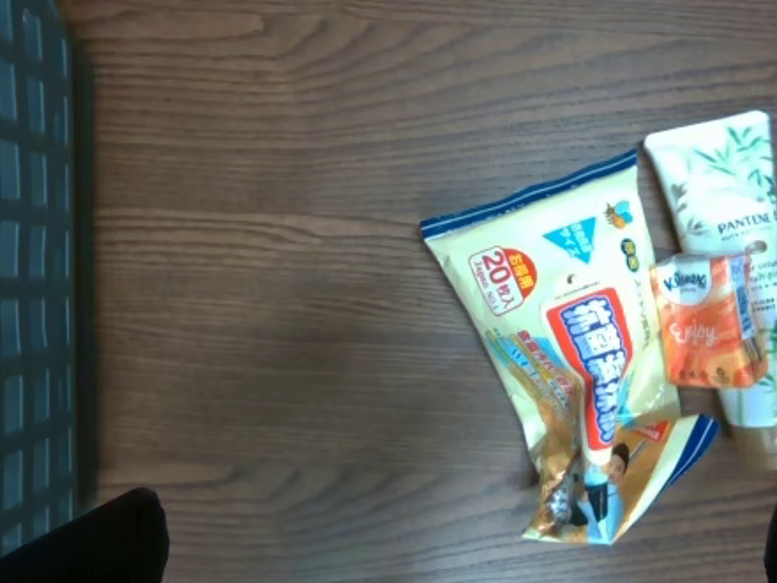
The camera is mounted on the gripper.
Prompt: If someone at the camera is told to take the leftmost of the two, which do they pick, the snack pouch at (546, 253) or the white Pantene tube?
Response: the snack pouch

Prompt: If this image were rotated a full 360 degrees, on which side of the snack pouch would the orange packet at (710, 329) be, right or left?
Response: right

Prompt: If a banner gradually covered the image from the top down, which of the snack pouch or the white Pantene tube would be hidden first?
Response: the white Pantene tube

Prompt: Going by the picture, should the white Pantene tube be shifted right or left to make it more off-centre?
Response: right

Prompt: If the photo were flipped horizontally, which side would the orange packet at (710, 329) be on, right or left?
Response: left

